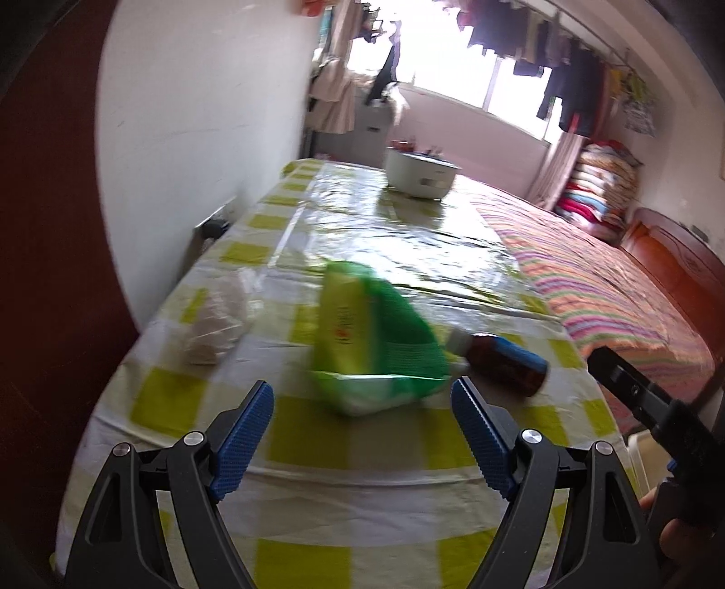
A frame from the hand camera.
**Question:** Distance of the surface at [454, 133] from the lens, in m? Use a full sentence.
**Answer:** The camera is separated from the surface at [454, 133] by 2.201 meters.

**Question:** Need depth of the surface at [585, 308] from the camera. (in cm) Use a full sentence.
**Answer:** In camera coordinates, the surface at [585, 308] has a depth of 43.5 centimeters.

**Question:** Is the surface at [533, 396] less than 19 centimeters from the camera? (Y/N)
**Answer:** N

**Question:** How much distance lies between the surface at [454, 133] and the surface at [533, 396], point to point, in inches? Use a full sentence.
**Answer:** Measured in 3D, the distance from the surface at [454, 133] to the surface at [533, 396] is 107.8 inches.

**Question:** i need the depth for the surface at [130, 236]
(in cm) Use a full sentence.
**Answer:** Looking through the camera, the surface at [130, 236] is about 34.7 centimeters away.

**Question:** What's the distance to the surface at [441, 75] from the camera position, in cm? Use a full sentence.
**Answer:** Along the camera's viewing axis, the surface at [441, 75] is 184.7 centimeters out.

